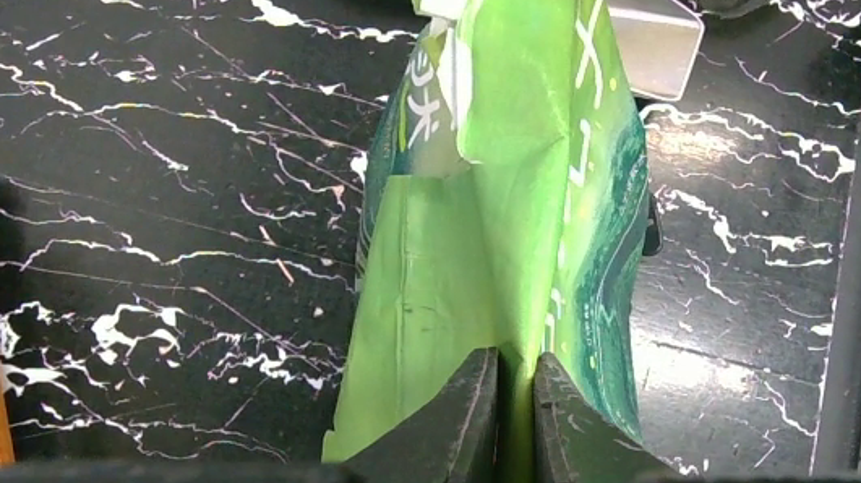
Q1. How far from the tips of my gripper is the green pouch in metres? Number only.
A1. 0.040

